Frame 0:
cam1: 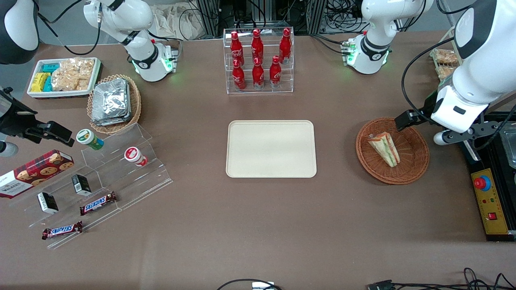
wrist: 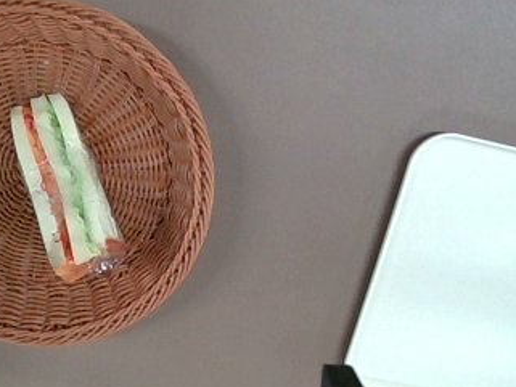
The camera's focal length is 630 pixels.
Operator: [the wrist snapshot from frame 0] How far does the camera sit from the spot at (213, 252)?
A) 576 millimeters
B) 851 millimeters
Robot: A
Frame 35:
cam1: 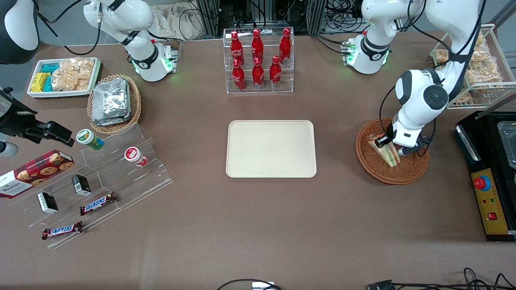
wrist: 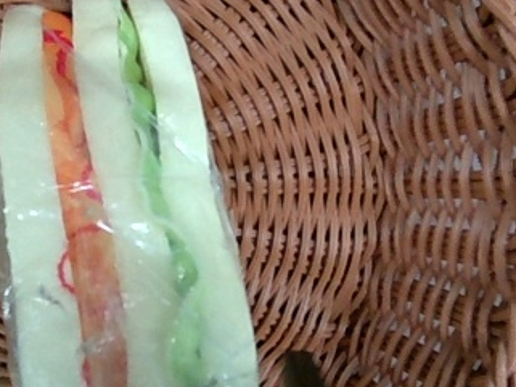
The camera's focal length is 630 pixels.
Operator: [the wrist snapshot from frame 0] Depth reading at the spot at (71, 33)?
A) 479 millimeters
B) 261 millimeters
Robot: A
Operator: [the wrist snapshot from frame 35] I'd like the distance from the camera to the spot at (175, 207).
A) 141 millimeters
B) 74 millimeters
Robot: A
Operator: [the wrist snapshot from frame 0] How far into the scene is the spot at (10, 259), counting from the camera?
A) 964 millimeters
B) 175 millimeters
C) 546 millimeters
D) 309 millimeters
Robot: C
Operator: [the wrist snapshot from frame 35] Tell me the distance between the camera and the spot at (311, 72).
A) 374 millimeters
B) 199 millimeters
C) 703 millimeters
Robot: B
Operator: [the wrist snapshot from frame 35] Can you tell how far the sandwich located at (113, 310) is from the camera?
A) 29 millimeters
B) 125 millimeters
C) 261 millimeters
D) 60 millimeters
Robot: B
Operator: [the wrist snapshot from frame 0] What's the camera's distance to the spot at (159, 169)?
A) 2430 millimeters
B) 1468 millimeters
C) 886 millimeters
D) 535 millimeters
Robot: D
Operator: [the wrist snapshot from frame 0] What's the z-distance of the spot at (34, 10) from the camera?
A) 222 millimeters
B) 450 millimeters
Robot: B
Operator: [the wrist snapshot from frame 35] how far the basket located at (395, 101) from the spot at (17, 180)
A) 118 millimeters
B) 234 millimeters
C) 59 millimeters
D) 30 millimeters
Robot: A
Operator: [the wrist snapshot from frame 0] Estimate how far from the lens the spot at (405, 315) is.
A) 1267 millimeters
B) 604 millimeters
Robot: B
